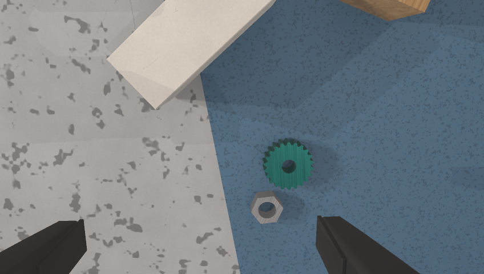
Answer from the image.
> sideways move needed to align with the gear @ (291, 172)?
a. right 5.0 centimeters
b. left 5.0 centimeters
a. right 5.0 centimeters
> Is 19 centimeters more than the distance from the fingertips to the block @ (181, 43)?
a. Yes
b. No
a. Yes
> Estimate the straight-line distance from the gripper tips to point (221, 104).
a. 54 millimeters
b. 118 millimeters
b. 118 millimeters
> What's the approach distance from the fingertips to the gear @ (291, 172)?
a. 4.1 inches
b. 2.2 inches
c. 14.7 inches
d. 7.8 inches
a. 4.1 inches
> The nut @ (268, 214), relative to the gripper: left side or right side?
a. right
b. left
a. right
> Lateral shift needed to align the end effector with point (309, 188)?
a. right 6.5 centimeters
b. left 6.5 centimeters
a. right 6.5 centimeters
